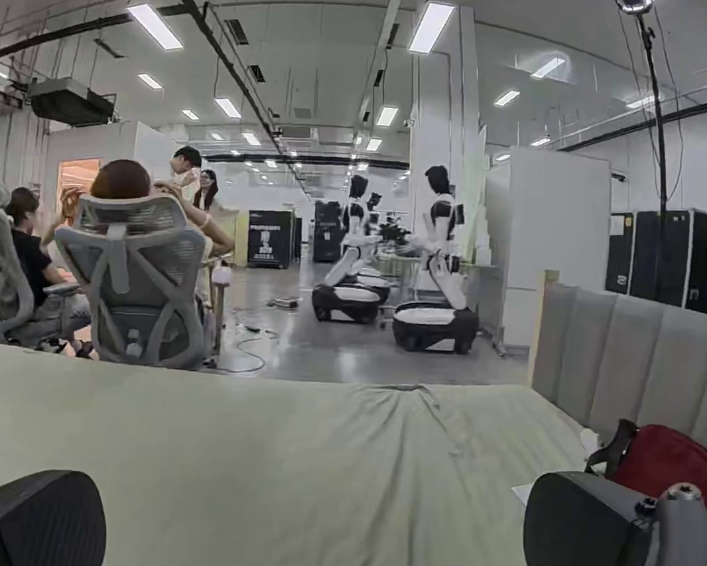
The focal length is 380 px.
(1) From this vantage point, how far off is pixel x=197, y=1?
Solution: Pixel x=197, y=1 sits about 366.7 centimetres away.
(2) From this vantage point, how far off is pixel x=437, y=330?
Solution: Pixel x=437, y=330 sits about 298.7 centimetres away.
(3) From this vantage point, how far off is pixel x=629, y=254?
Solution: Pixel x=629, y=254 sits about 371.3 centimetres away.
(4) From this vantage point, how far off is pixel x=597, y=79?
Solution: Pixel x=597, y=79 sits about 607.9 centimetres away.
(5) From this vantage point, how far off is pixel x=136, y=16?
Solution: Pixel x=136, y=16 sits about 305.2 centimetres away.
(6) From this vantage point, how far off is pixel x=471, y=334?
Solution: Pixel x=471, y=334 sits about 300.3 centimetres away.
